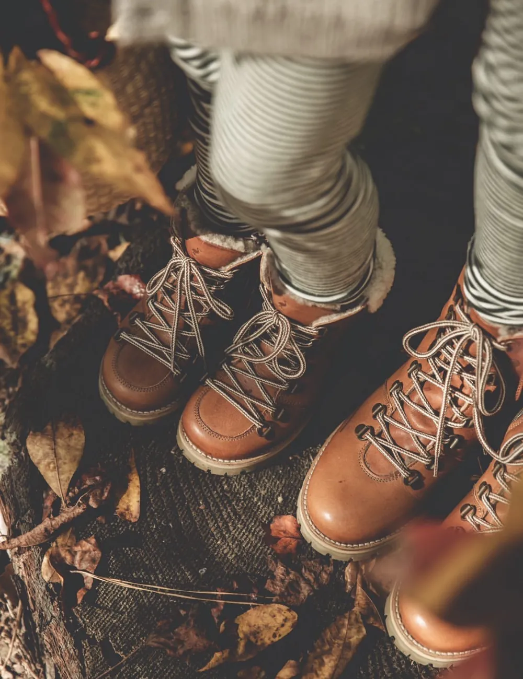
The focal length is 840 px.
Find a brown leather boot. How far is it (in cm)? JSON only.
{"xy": [263, 381], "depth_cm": 64.2}
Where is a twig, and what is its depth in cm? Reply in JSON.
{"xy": [172, 590], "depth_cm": 62.7}
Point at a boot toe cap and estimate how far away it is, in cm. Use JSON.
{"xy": [136, 379], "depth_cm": 65.6}
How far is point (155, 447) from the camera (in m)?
0.673
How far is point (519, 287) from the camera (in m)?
0.525
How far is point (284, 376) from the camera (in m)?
0.635
